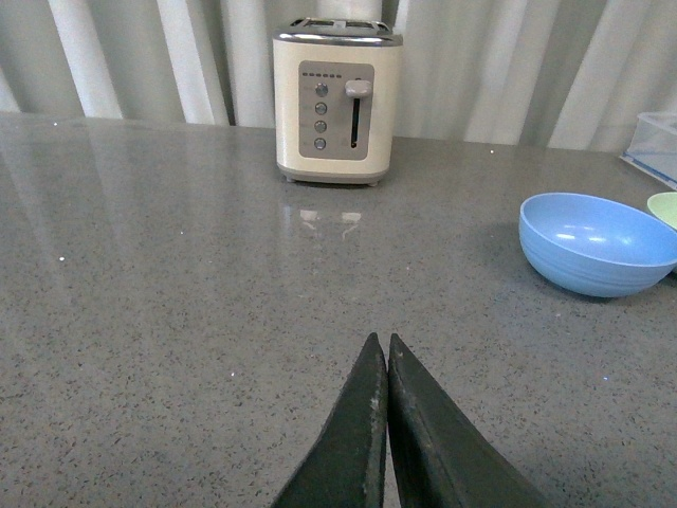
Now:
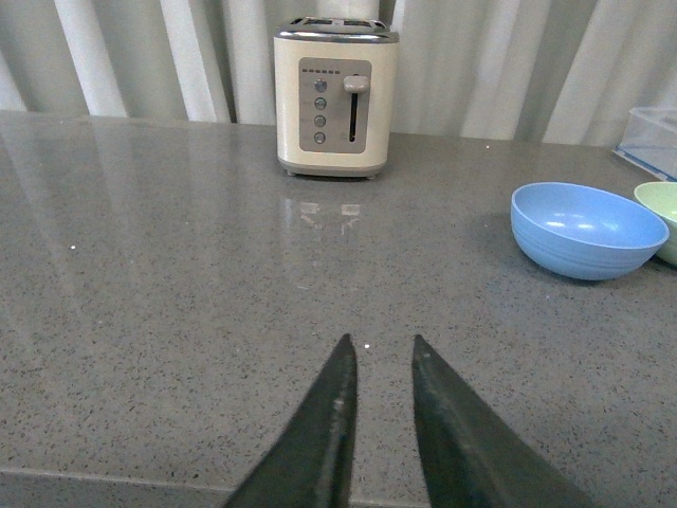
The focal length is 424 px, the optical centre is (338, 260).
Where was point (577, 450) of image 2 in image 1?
[595, 489]
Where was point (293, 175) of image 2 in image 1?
[292, 181]
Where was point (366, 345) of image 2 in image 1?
hidden
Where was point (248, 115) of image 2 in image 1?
[246, 118]
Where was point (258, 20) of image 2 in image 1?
[257, 21]
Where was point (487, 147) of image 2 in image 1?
[491, 152]
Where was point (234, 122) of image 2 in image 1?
[232, 124]
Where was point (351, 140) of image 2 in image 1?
[353, 146]
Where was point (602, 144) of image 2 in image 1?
[609, 149]
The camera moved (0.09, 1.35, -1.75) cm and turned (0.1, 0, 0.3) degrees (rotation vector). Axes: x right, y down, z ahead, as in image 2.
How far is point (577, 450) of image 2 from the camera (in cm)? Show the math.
Match in image 1: (595, 489)
Lens distortion: small
Without the rotation = (595, 489) rotated by (-0.1, 0, -0.3) degrees = (596, 489)
Disparity in y = 489 - 450 = 39 px
Pixels from centre = 489 - 260 = 229 px
Depth = (focal length × move down - pixels from centre × move ahead) / disparity = (424 × 1.35 - 229 × (-1.75)) / 39 = (572.4 - (-400.75)) / 39 = 973.15 / 39 = 25.0 cm
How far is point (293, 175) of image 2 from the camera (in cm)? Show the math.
Match in image 1: (292, 181)
Lens distortion: small
Without the rotation = (292, 181) rotated by (-0.1, 0, -0.3) degrees = (292, 182)
Disparity in y = 182 - 175 = 7 px, too small to triangulate
Depth by eye ≈ 59.6 cm
